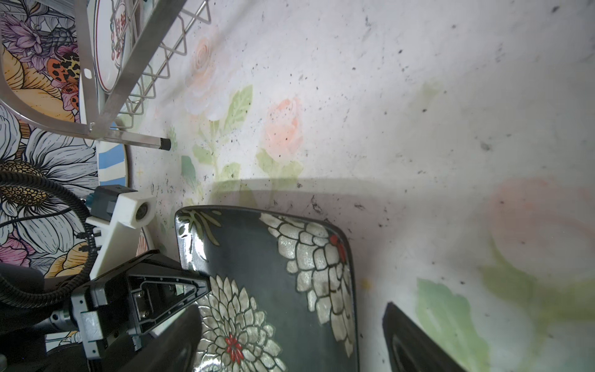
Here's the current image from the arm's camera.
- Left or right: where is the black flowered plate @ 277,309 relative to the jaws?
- From what I can see, left.
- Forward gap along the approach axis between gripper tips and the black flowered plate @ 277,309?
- I'd say 4.7 cm.
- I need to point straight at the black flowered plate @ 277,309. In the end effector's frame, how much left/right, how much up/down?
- You'd move 1.2 cm to the left and 6.1 cm down.
